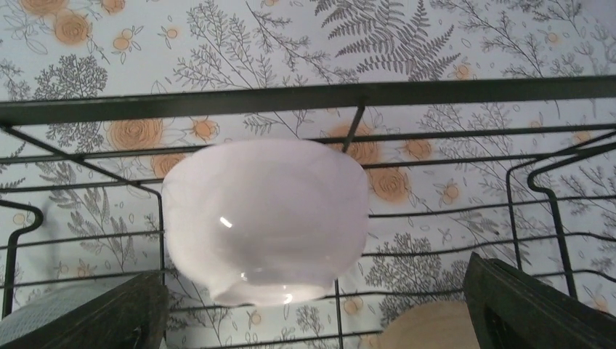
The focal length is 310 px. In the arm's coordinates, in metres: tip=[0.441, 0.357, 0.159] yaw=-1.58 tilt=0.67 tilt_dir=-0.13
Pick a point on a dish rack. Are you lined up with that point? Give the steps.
Dish rack: pixel (360, 96)
Spot straight below the gripper: (308, 276)
Offset right in the picture ≈ 0.014 m
Offset up in the picture ≈ 0.060 m
Picture right, in the arm's axes = (cos(yaw), sin(yaw)) = (cos(-1.58), sin(-1.58)) = (-0.009, -1.000)
Picture up, in the arm's axes = (-sin(yaw), cos(yaw)) = (1.000, -0.009)
Move = offset right * picture right + offset up * picture up = 0.014 * (-0.009, -1.000) + 0.060 * (1.000, -0.009) = (0.060, -0.015) m
Goal = tip + move = (0.441, 0.357) + (0.060, -0.015) = (0.501, 0.342) m
Length of the move = sqrt(0.060^2 + (-0.015)^2) = 0.062 m
Lined up (within 0.02 m)? 0.062 >= 0.02, so no
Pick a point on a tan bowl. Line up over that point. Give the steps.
Tan bowl: pixel (433, 326)
Spot straight below the gripper: (308, 276)
Offset right in the picture ≈ 0.078 m
Offset up in the picture ≈ -0.035 m
Picture right, in the arm's axes = (cos(yaw), sin(yaw)) = (cos(-1.58), sin(-1.58)) = (-0.009, -1.000)
Picture up, in the arm's axes = (-sin(yaw), cos(yaw)) = (1.000, -0.009)
Move = offset right * picture right + offset up * picture up = 0.078 * (-0.009, -1.000) + (-0.035) * (1.000, -0.009) = (-0.036, -0.078) m
Goal = tip + move = (0.441, 0.357) + (-0.036, -0.078) = (0.405, 0.279) m
Length of the move = sqrt((-0.036)^2 + (-0.078)^2) = 0.086 m
Lined up already (within 0.02 m)? 0.086 >= 0.02, so no
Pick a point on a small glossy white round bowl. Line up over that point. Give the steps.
Small glossy white round bowl: pixel (266, 196)
Spot straight below the gripper: (308, 276)
Offset right in the picture ≈ -0.017 m
Offset up in the picture ≈ 0.032 m
Picture right, in the arm's axes = (cos(yaw), sin(yaw)) = (cos(-1.58), sin(-1.58)) = (-0.009, -1.000)
Picture up, in the arm's axes = (-sin(yaw), cos(yaw)) = (1.000, -0.009)
Move = offset right * picture right + offset up * picture up = -0.017 * (-0.009, -1.000) + 0.032 * (1.000, -0.009) = (0.032, 0.017) m
Goal = tip + move = (0.441, 0.357) + (0.032, 0.017) = (0.473, 0.374) m
Length of the move = sqrt(0.032^2 + 0.017^2) = 0.036 m
Lined up already (within 0.02 m)? 0.036 >= 0.02, so no
